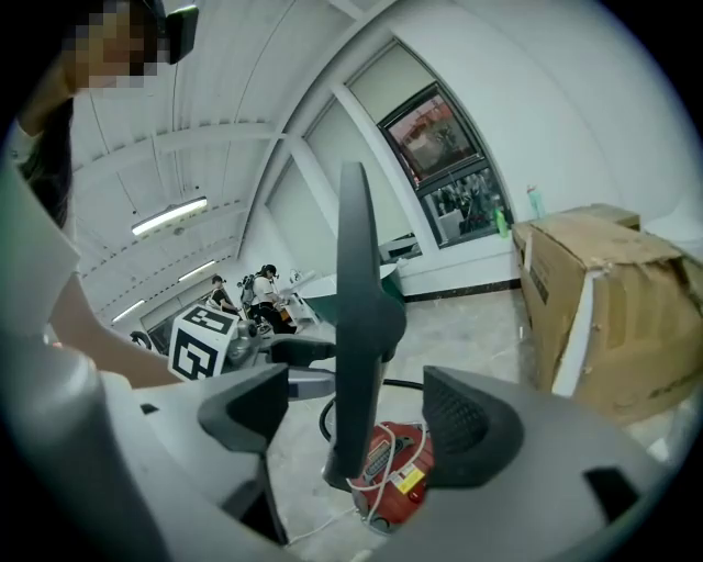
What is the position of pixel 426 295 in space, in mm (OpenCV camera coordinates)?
(776, 139, 1658)

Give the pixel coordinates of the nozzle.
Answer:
(357, 307)

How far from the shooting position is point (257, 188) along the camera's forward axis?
2.623 metres

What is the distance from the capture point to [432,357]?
981mm

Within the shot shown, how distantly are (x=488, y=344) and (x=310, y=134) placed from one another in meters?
2.851

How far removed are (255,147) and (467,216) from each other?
2895 mm

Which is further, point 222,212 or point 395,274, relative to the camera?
point 222,212

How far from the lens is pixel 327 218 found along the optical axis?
203.4 cm

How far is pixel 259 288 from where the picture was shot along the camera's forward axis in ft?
6.667

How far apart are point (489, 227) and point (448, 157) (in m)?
0.742

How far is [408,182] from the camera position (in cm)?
141.6

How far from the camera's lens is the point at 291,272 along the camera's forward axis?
3185 mm

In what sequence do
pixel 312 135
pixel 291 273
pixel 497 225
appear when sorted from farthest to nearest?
pixel 291 273 > pixel 312 135 > pixel 497 225

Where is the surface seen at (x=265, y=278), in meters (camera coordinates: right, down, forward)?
(-1.204, -0.060, 2.122)

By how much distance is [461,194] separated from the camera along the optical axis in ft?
4.131

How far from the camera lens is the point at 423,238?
4.718ft

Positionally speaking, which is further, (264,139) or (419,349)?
(264,139)

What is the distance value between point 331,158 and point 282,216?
1.555m
